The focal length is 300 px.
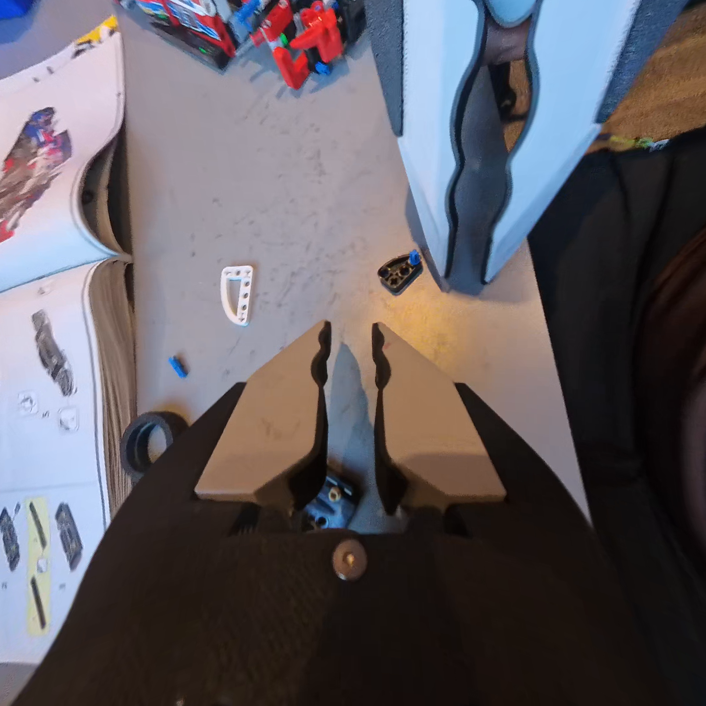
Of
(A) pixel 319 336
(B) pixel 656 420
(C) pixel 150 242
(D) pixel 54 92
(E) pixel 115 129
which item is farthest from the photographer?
(D) pixel 54 92

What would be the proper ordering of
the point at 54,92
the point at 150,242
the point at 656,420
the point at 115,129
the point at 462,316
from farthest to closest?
the point at 54,92
the point at 115,129
the point at 150,242
the point at 656,420
the point at 462,316

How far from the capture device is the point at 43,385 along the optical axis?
0.197 metres

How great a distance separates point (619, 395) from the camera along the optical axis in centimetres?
20.8

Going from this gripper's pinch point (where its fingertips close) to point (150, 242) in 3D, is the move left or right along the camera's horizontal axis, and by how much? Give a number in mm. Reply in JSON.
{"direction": "left", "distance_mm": 155}

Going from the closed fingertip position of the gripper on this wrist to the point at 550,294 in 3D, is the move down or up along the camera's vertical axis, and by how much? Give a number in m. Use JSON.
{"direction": "up", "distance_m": 0.030}

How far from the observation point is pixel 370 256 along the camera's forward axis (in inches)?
6.98

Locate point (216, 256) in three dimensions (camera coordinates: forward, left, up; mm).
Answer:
(208, 96, 68)

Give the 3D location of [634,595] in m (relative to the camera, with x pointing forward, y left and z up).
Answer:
(0.194, -0.185, -0.159)

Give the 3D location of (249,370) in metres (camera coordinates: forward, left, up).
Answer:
(0.187, 0.065, -0.011)

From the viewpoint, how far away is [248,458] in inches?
2.80

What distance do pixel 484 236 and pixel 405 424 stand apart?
13.0 centimetres

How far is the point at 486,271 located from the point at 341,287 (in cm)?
8.1

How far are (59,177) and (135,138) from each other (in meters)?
0.070

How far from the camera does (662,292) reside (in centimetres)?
19.2

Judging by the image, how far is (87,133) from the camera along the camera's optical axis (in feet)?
0.856

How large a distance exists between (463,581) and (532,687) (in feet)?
0.041

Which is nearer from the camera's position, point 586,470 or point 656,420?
point 656,420

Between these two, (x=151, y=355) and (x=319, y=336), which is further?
(x=151, y=355)

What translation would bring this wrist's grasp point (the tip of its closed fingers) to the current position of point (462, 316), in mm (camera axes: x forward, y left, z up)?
(6, -59, 4)

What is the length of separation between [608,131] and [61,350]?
1.205 meters

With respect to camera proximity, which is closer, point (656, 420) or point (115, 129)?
point (656, 420)

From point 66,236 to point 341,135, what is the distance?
0.199m

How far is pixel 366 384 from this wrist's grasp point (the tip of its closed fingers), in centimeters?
3.7

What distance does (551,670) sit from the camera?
0.128 ft

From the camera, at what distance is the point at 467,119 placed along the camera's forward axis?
0.174 meters

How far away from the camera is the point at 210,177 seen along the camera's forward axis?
0.725 feet
